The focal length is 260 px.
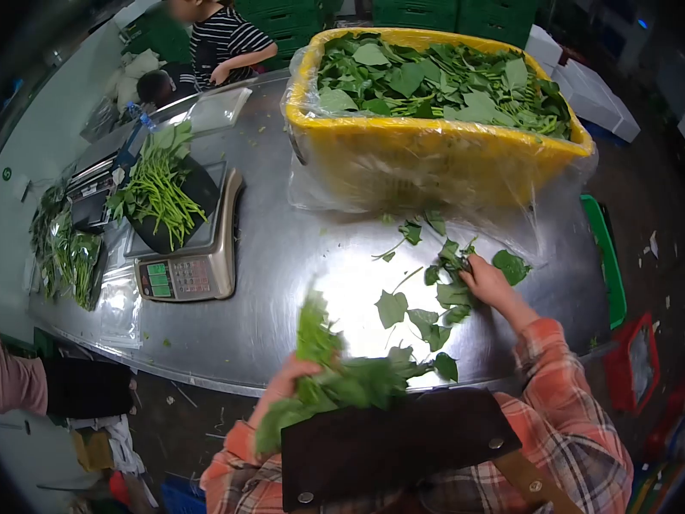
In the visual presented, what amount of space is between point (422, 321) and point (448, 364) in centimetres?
11.1

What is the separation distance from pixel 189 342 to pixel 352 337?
1.339 feet

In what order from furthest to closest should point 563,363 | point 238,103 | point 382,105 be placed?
point 238,103 > point 382,105 > point 563,363

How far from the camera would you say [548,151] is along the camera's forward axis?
327 millimetres

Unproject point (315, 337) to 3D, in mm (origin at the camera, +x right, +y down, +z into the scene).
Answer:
(-35, 106, 336)

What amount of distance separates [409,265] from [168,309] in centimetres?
63.2

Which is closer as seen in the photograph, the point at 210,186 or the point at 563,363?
the point at 563,363

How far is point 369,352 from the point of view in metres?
0.51

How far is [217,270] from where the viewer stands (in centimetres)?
55.2

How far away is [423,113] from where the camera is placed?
15.51 inches

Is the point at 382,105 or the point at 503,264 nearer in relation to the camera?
the point at 382,105

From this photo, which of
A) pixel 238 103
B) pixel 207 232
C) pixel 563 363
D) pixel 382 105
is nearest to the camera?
pixel 563 363

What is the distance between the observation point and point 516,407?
0.21 m

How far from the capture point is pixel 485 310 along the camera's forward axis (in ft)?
1.67

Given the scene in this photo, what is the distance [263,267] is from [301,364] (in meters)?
0.32

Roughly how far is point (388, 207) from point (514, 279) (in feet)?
1.14

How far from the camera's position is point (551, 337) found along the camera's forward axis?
0.30 meters

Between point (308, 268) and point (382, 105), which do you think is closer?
point (382, 105)

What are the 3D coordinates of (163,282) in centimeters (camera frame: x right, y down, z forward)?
(-46.5, 6.5, 56.8)

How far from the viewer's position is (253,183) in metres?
0.69

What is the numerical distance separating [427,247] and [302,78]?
0.45 m

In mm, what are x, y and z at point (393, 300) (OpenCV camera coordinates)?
(104, 88, 527)

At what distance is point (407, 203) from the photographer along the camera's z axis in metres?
0.56
